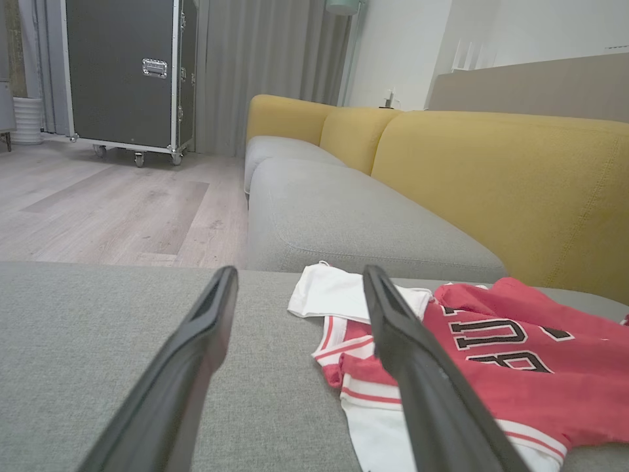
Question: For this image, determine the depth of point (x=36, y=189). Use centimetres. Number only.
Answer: 155.3

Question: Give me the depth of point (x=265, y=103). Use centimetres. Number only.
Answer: 260.7

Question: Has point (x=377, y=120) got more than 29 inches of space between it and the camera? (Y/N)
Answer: Y

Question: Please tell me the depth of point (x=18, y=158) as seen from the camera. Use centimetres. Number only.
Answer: 198.7

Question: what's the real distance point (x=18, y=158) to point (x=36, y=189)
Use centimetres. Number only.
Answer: 73.9

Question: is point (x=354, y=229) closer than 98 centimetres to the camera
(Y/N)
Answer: Y

